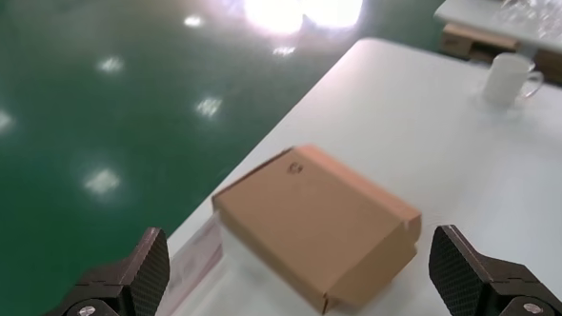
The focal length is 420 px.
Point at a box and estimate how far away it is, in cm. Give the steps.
Position in the image: (329, 229)
Opposite edges: (262, 165), (391, 281)
Size in pixels = √((391 - 262)² + (281 - 165)²) = 173 px
Physical size ≈ 27.1 cm
Depth = focal length × physical size / size in pixels = 420 × 27.1 / 173 = 65.8 cm
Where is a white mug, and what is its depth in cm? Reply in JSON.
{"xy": [511, 70], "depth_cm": 72.0}
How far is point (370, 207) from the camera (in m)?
0.615
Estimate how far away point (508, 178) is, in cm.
65.4
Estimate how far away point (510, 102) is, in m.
0.752
